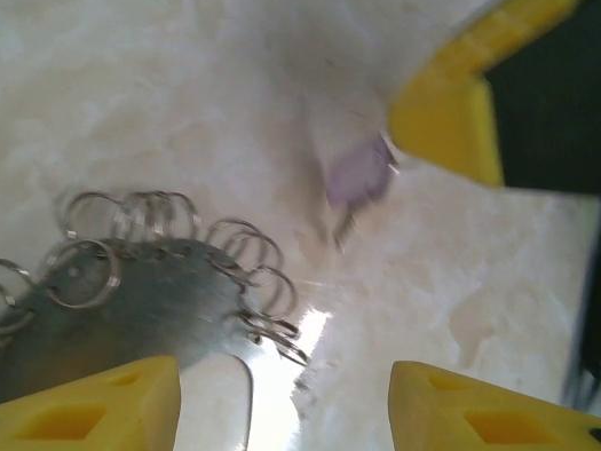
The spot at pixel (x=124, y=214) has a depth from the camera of one hundred sixty-one millimetres.
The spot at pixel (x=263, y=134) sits one hundred ninety-eight millimetres from the camera.
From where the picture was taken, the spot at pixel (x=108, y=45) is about one hundred seventy-two millimetres away.
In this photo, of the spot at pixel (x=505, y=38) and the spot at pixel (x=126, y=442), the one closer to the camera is the spot at pixel (x=126, y=442).
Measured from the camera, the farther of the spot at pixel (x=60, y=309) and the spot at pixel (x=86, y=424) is the spot at pixel (x=60, y=309).
